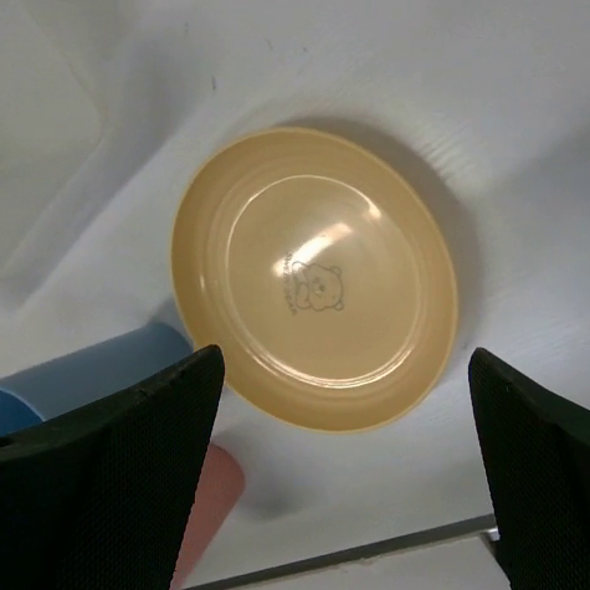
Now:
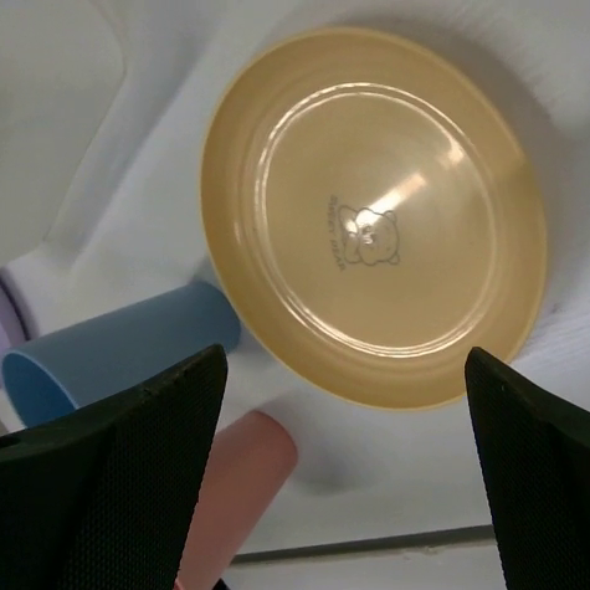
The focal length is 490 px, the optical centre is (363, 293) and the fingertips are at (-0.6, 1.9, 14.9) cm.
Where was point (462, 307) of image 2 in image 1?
[394, 344]
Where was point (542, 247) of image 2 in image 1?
[454, 298]
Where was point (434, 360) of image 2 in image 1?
[371, 390]
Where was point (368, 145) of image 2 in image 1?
[317, 216]
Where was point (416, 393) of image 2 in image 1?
[357, 417]
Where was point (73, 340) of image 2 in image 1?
[50, 378]
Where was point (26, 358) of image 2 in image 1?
[5, 392]
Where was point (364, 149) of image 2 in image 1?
[314, 218]
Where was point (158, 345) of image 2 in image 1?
[124, 381]
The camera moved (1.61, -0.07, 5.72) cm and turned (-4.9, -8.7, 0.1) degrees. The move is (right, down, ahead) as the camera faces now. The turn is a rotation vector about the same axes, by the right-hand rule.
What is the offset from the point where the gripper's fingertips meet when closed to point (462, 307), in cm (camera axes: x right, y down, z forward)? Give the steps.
In image 1: (394, 344)
Lens distortion: small
Without the rotation = (394, 344) rotated by (4.9, 8.7, -0.1) degrees = (470, 302)
Parallax in x = 470 - 462 = 8 px, too small to triangulate
Depth ≈ 25.7 cm
Right of the camera = (x - centre x) * depth / focal length = (462 - 363) * 25.7 / 490 = 5.2 cm
Down from the camera = (y - centre y) * depth / focal length = (307 - 293) * 25.7 / 490 = 0.7 cm
From the fingertips = (right, down, depth) - fingertips = (5.2, 0.7, 25.7) - (-0.6, 1.9, 14.9) = (5.8, -1.2, 10.8) cm
Between the fingers? no
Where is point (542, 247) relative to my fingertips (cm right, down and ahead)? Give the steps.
In image 1: (454, 298)
Lens distortion: small
Without the rotation = (454, 298) rotated by (4.9, 8.7, -0.1) degrees = (534, 255)
Parallax in x = 534 - 542 = -8 px, too small to triangulate
Depth ≈ 20.4 cm
Right of the camera = (x - centre x) * depth / focal length = (542 - 363) * 20.4 / 490 = 7.5 cm
Down from the camera = (y - centre y) * depth / focal length = (247 - 293) * 20.4 / 490 = -1.9 cm
From the fingertips = (right, down, depth) - fingertips = (7.5, -1.9, 20.4) - (-0.6, 1.9, 14.9) = (8.1, -3.8, 5.5) cm
Between the fingers? no
